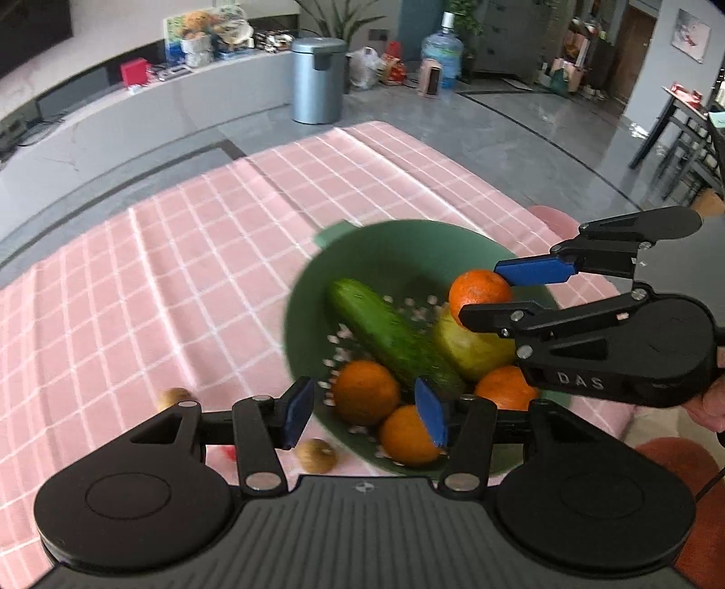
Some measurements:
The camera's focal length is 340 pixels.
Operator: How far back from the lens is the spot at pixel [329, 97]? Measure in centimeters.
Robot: Roughly 125.7 centimeters.
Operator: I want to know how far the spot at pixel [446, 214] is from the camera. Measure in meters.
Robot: Roughly 0.384 meters.
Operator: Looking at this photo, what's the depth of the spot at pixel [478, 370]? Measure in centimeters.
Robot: Roughly 22.3 centimeters.
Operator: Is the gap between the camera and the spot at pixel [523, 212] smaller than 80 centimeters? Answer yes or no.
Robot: Yes.
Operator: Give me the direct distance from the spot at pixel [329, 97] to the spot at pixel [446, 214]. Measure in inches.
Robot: Roughly 47.1 inches.
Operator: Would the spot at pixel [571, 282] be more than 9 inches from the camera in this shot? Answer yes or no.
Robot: Yes.
